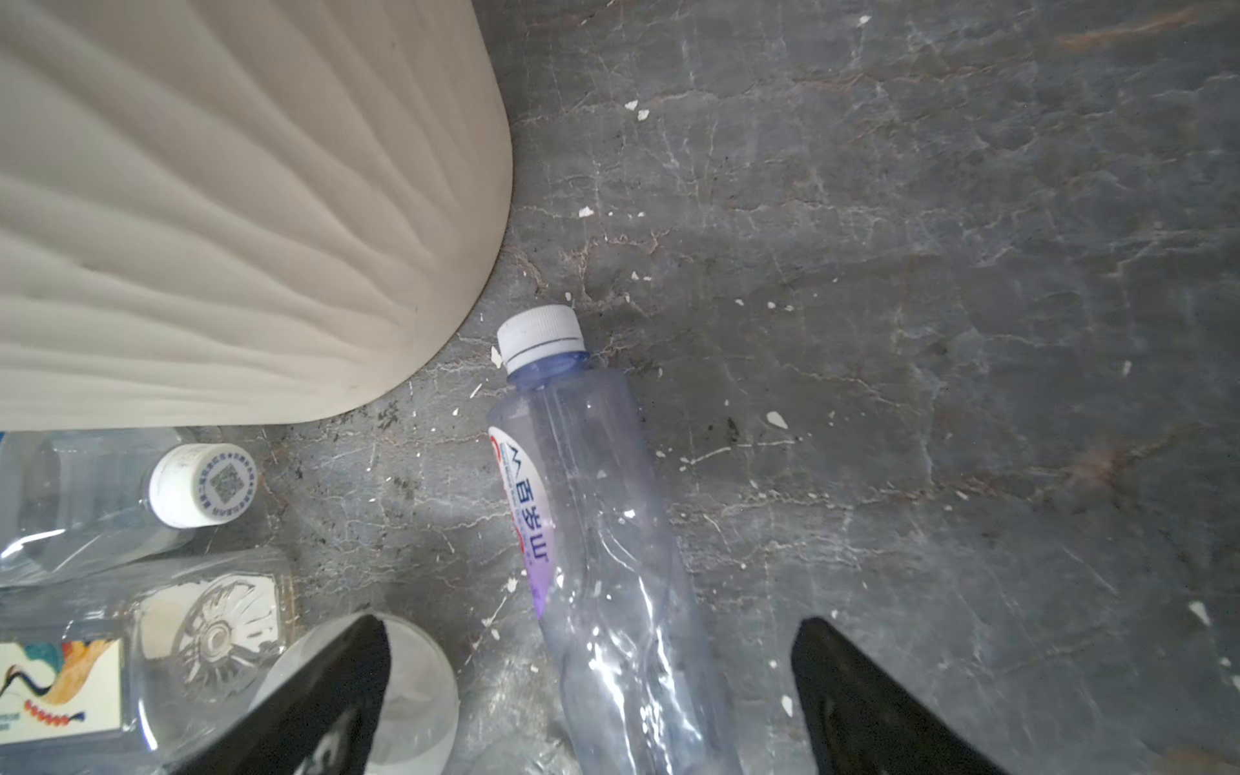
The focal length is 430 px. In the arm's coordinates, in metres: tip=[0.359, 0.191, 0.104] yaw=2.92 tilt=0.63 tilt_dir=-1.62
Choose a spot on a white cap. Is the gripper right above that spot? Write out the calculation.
White cap: pixel (536, 334)
Going straight down, the gripper lands at: (605, 577)
Error right in the image ≈ -0.024 m
Error up in the image ≈ 0.077 m
Image right, in the arm's axes = (cos(yaw), sin(yaw)) = (cos(2.92), sin(2.92)) = (-0.976, 0.220)
Image up, in the arm's axes = (-sin(yaw), cos(yaw)) = (-0.220, -0.976)
Move = error right × image right + error up × image up = -0.024 × (-0.976, 0.220) + 0.077 × (-0.220, -0.976) = (0.006, -0.080) m
Target = tip + move = (0.359, 0.191) + (0.006, -0.080) = (0.365, 0.111) m
Distance to move = √(0.006² + (-0.080)²) = 0.080 m
Lined up (within 0.02 m)? 0.080 ≥ 0.02, so no
